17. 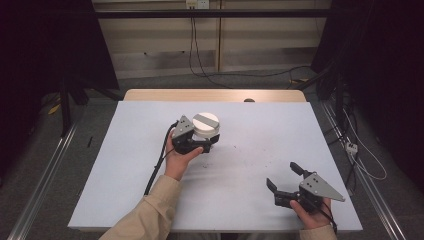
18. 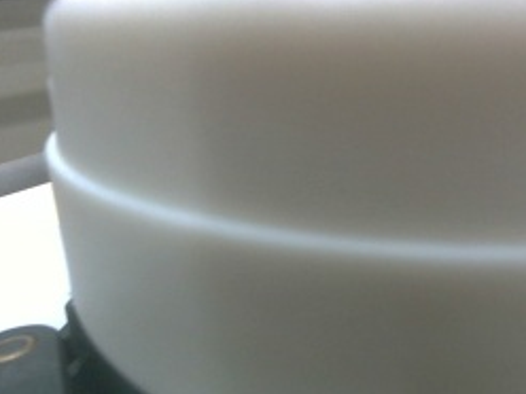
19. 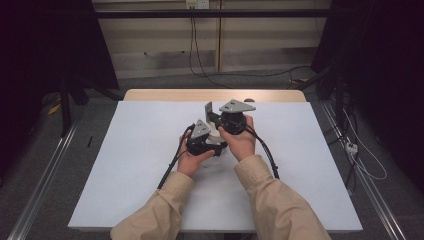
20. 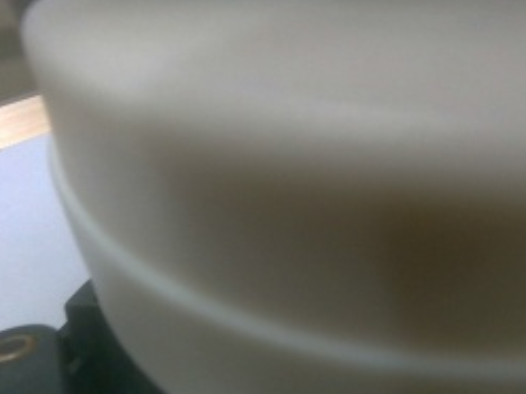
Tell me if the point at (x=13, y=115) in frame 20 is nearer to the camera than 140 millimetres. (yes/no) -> No
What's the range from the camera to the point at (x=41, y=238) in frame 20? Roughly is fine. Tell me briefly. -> 196 millimetres, roughly.
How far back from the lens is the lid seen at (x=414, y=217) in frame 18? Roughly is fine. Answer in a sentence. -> The camera is 52 millimetres from the lid seen at (x=414, y=217) in frame 18.
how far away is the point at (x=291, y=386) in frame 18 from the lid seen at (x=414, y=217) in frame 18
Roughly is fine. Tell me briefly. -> Roughly 28 millimetres.
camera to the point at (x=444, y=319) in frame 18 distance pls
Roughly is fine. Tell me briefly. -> Close to 51 millimetres.
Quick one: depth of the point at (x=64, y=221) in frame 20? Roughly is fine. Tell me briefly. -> Somewhere near 204 millimetres.
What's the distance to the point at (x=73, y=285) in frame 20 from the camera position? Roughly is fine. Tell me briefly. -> Close to 175 millimetres.
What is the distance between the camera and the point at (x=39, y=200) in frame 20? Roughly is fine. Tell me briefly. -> About 216 millimetres.
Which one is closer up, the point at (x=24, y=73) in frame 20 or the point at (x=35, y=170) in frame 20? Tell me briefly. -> Pretty sure it's the point at (x=35, y=170) in frame 20.
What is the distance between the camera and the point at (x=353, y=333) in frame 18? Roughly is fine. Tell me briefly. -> 55 millimetres.
